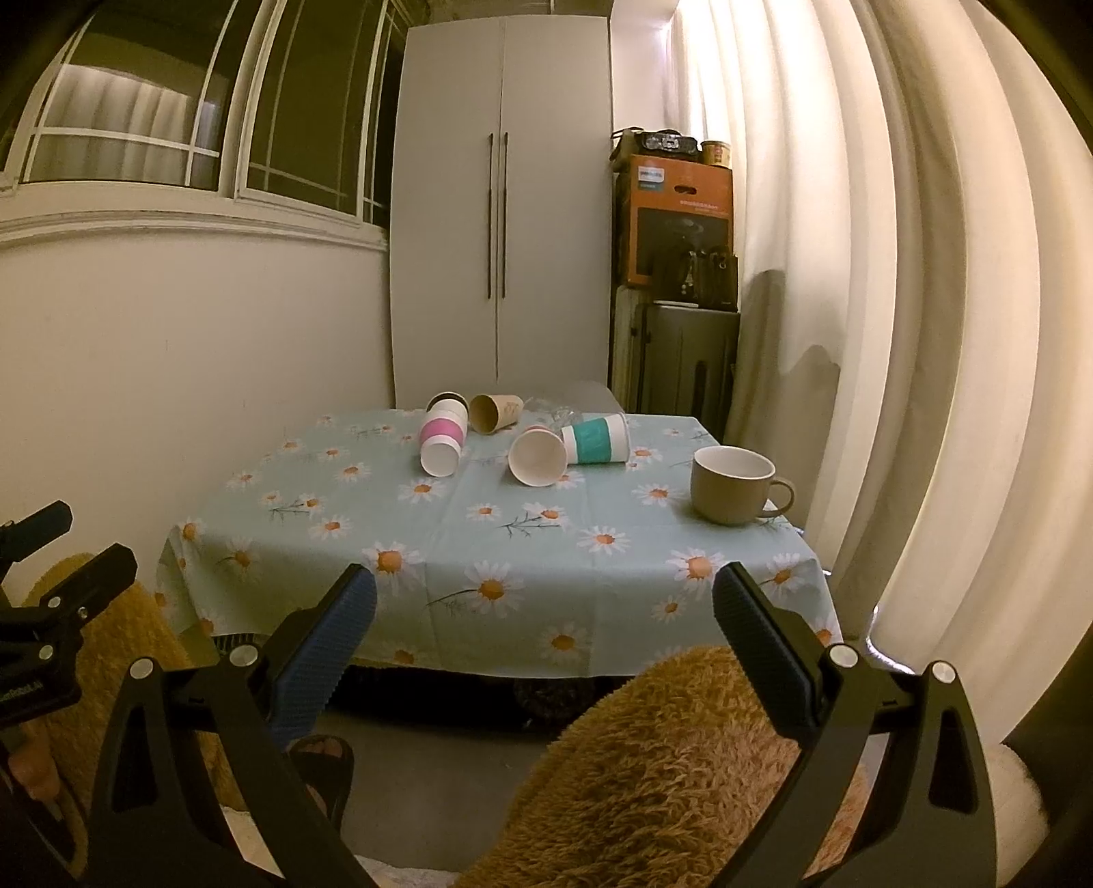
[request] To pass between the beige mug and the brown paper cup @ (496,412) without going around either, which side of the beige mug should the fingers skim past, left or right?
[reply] left
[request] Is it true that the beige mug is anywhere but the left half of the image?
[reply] yes
